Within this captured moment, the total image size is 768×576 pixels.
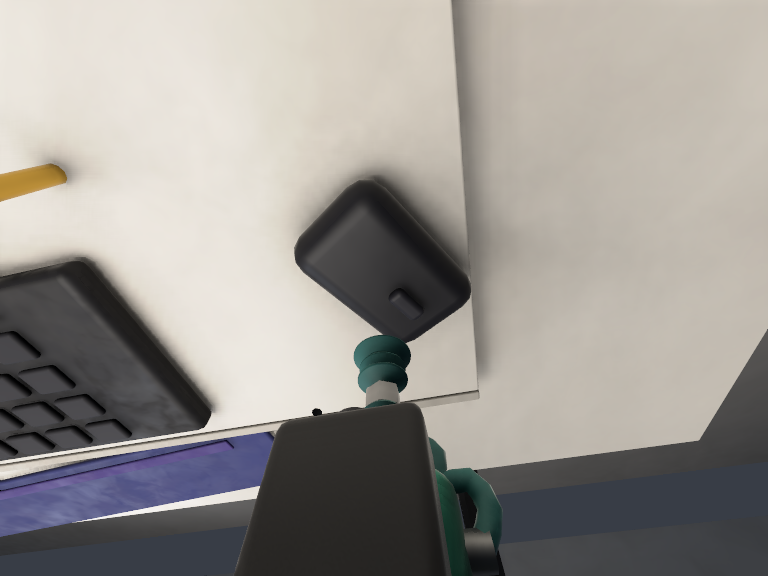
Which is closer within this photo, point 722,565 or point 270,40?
point 270,40

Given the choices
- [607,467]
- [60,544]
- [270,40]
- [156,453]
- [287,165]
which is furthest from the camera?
[60,544]

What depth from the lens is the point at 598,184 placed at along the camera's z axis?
219mm

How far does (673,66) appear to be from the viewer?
0.182 m

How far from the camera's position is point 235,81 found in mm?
159

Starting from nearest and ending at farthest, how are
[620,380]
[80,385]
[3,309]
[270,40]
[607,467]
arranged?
[270,40] → [3,309] → [80,385] → [620,380] → [607,467]

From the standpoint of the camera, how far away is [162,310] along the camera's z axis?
237 mm

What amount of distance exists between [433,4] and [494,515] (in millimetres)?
203

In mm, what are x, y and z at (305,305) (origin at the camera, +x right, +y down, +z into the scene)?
(-61, 14, 237)

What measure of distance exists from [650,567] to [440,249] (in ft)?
11.583

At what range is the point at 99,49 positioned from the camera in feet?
0.494

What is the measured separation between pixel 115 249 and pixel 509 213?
281mm

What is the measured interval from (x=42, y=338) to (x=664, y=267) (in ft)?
1.610

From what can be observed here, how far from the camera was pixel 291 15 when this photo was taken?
5.73 inches

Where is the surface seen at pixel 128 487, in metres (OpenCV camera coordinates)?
(-0.355, 0.277, 0.422)

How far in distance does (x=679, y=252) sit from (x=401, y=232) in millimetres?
245

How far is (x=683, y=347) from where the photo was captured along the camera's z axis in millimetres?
309

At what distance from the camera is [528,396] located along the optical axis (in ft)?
1.135

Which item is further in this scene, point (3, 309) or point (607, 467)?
point (607, 467)

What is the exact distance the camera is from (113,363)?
23.6 centimetres

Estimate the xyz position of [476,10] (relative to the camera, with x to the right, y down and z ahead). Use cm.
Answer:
(5.1, -15.2, 16.6)

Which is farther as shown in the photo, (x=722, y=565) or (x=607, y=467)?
(x=722, y=565)

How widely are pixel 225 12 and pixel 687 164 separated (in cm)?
29.9
